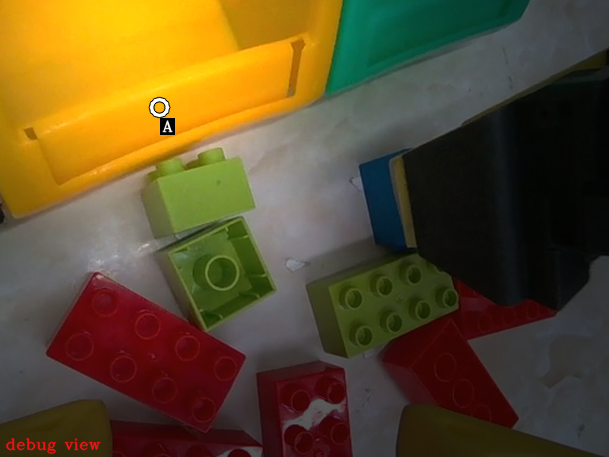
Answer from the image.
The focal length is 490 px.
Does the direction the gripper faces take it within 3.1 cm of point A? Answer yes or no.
No
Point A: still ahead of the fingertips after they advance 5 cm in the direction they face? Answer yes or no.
Yes
